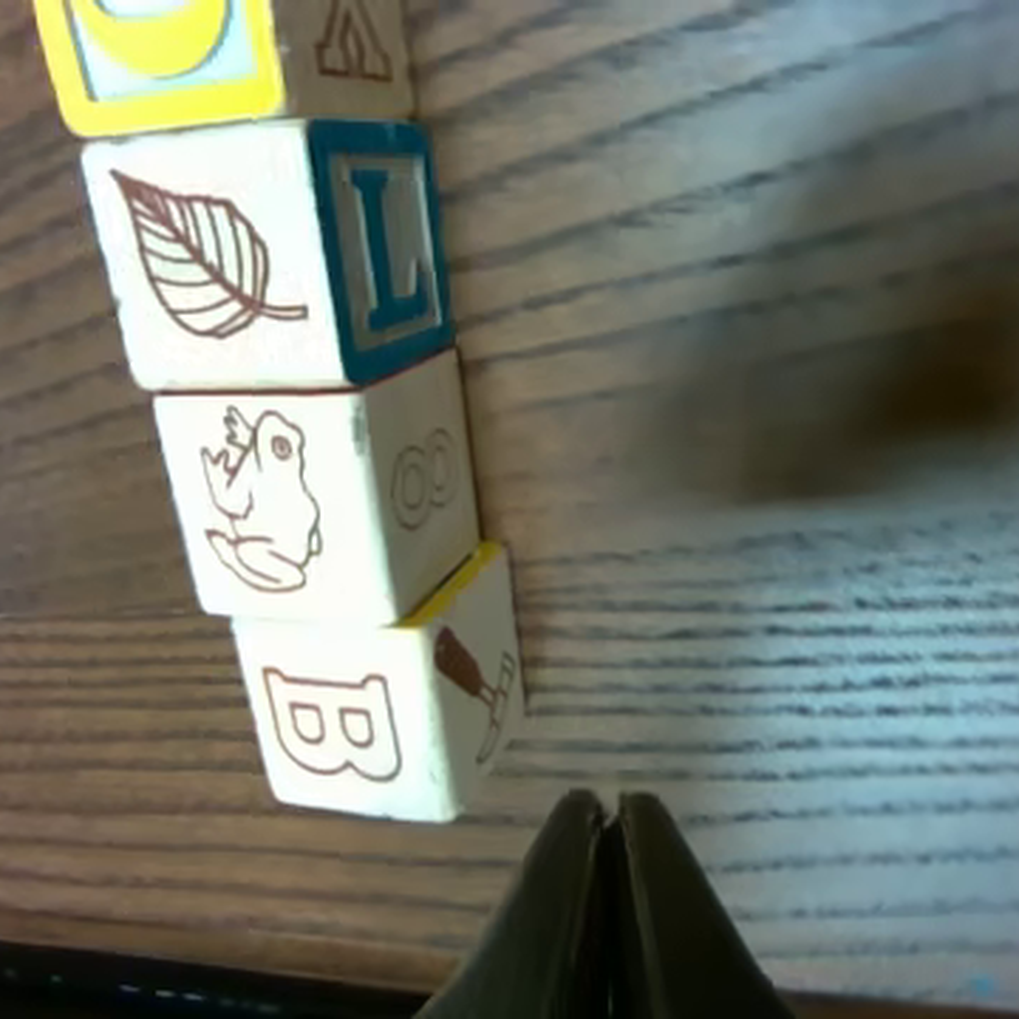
Q1. When the yellow-faced block @ (165,66) is pulled away from the frog block @ (321,479), which side of the yellow-faced block @ (165,66) goes last, left or right?
A1. right

Q2. Imagine looking back at the camera from the far side of the scene. Would the yellow-faced block @ (165,66) be on your right or left compared to the frog block @ (321,479)?
A2. right

Q3. In a coordinate system for this image where y increases upward, would the yellow-faced block @ (165,66) get a higher y value than the frog block @ (321,479)?
A3. yes

Q4. Which is nearer to bumping into the bottom border of the picture: the frog block @ (321,479) or the yellow-faced block @ (165,66)?
A4. the frog block

